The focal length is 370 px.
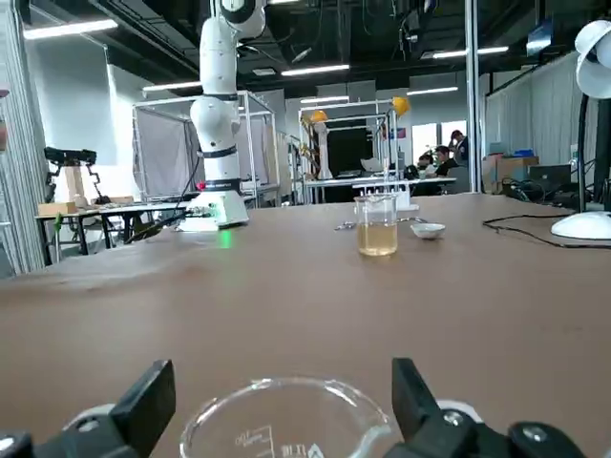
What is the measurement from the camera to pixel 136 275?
0.633 meters

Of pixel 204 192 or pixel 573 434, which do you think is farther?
pixel 204 192

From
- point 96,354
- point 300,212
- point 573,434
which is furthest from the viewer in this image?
point 300,212

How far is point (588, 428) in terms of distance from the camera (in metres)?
0.200

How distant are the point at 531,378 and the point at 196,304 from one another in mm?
356

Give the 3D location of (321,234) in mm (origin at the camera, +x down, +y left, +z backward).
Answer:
(9, -36, -916)

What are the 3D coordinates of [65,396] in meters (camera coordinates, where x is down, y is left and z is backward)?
(0.123, 0.178, -0.271)

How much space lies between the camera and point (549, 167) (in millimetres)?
1469

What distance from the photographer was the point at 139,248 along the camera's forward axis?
0.905 m

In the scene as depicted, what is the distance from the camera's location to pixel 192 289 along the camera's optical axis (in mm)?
523

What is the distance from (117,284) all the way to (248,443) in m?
0.457

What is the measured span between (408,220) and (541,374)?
77.9cm

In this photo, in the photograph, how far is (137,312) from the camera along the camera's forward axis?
0.443 metres

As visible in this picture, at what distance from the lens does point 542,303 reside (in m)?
0.374

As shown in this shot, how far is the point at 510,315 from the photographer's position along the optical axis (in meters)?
0.354

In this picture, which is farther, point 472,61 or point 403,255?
point 472,61

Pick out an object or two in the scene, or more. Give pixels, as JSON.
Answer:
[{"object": "empty glass beaker", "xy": [276, 434]}]

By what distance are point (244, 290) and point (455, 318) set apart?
26.9 centimetres
